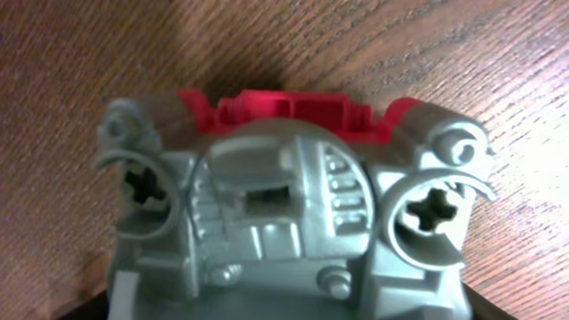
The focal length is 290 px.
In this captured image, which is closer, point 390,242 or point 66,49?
point 390,242

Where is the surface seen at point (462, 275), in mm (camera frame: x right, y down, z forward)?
(64, 41, 100)

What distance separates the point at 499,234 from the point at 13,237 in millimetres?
190

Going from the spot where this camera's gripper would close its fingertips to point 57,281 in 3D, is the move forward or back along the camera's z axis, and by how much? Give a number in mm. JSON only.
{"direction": "forward", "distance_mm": 32}

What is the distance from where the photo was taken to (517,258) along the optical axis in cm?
9.6

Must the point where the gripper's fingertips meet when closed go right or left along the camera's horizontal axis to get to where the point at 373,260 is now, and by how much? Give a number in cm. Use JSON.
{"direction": "right", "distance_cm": 2.0}

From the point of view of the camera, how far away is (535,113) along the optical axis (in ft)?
0.272

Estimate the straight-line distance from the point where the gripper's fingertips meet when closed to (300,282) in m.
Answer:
0.030

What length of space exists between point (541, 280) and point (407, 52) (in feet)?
0.296

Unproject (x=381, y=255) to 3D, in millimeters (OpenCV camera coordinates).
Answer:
(22, 21, 62)

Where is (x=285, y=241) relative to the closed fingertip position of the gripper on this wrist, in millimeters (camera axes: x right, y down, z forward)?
(1, -17, -32)

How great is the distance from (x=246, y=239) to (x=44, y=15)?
10.0cm

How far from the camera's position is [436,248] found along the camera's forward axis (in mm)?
61

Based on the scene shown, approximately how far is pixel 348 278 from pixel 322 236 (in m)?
0.012

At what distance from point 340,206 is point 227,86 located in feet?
0.179

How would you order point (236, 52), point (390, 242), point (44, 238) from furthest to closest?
point (44, 238)
point (236, 52)
point (390, 242)

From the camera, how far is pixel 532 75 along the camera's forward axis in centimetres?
8.0

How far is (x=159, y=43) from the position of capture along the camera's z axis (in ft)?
0.300

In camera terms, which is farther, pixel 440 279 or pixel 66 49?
pixel 66 49

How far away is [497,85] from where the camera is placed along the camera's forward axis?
0.270 feet

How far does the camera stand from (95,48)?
3.71 inches

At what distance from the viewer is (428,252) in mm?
61

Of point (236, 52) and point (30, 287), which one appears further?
point (30, 287)

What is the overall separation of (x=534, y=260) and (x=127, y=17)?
0.508 feet

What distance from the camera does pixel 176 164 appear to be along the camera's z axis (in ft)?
0.202

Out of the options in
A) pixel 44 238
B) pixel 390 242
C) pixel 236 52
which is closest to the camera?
pixel 390 242

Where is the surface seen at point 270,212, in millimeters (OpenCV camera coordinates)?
(-2, 11, 61)
